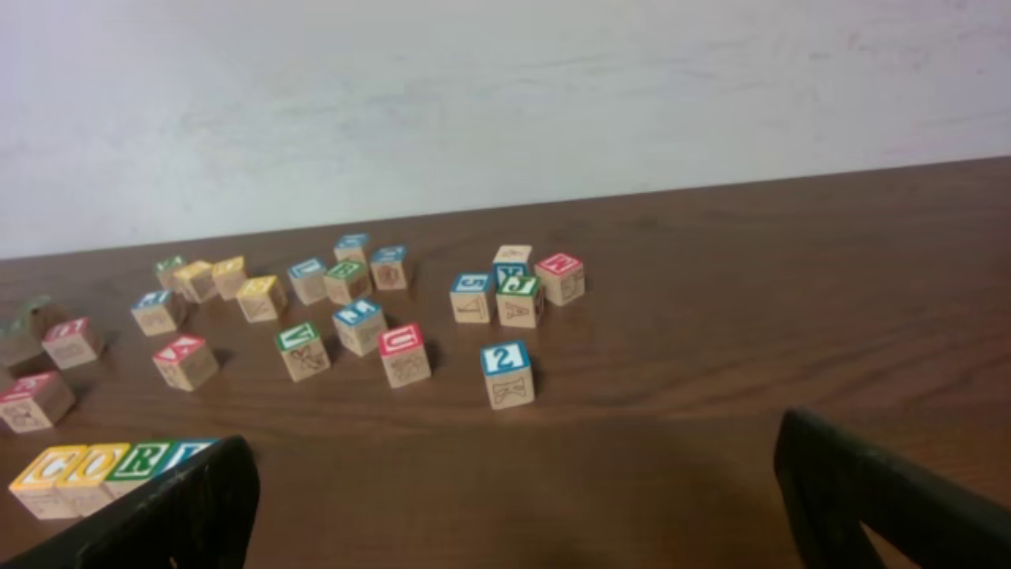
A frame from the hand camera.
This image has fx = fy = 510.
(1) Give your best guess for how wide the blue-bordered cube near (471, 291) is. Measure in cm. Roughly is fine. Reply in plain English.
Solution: About 3cm.
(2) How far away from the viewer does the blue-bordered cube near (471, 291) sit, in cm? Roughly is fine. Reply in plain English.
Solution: About 41cm from the camera.
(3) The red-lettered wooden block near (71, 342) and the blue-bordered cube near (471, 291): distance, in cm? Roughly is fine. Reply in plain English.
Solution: About 35cm apart.
